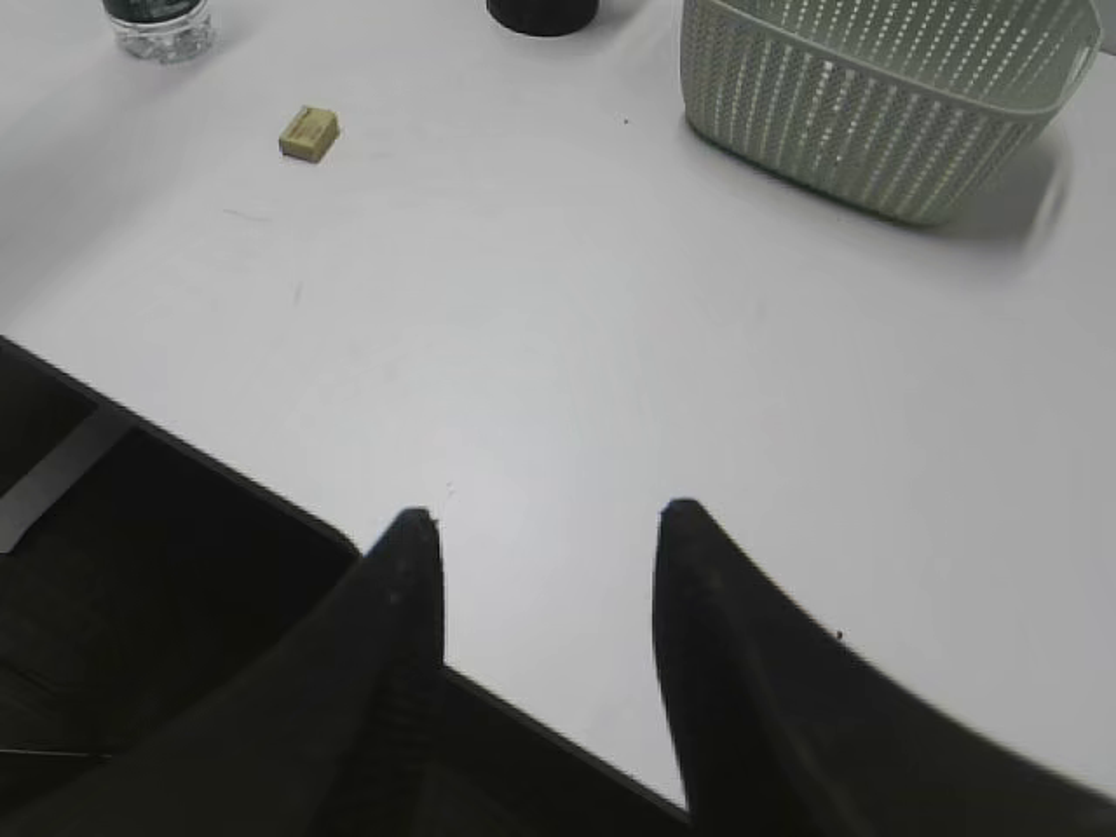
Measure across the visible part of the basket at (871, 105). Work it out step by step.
Physical span ≈ 19.2 cm
Edge pixels: (686, 113), (1057, 113)
Span in pixels = 1057 − 686 = 371 px
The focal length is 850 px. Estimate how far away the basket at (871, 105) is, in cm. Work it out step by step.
Depth = focal length × physical span ÷ span in pixels = 850 × 19.2 ÷ 371 = 44.0 cm
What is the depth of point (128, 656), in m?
1.015
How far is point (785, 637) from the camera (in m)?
0.084
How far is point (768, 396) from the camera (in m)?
0.412
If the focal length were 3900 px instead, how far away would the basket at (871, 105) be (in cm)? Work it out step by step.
Depth = focal length × physical span ÷ span in pixels = 3900 × 19.2 ÷ 371 = 201.8 cm
